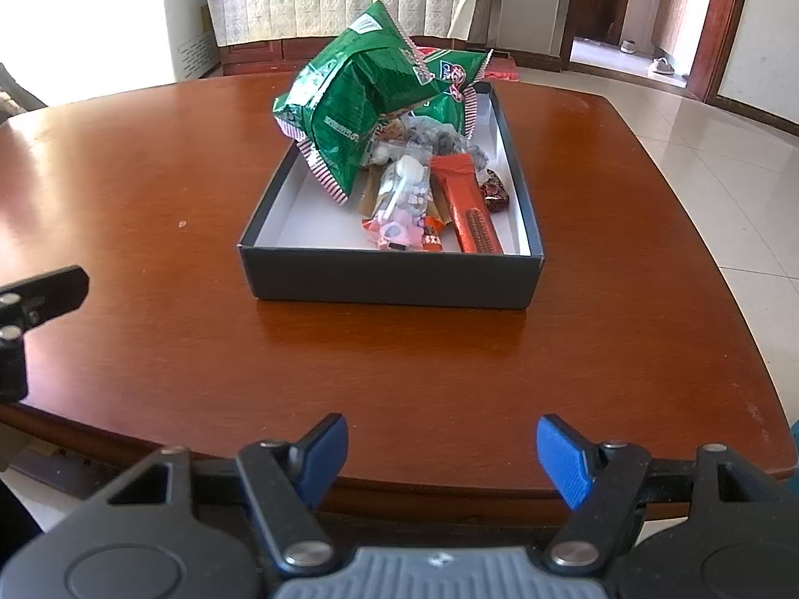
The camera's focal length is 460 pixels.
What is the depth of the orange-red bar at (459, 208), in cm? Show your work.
Real size ≈ 2.8 cm
Endpoints: (445, 213), (483, 200)
Apparent size = √((483 - 445)² + (213 - 200)²) = 40 px
Distance = focal length × real size / apparent size = 460 × 2.8 / 40 = 32.2 cm
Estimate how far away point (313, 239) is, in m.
0.31
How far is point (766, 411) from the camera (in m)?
0.23
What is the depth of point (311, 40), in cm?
171.3
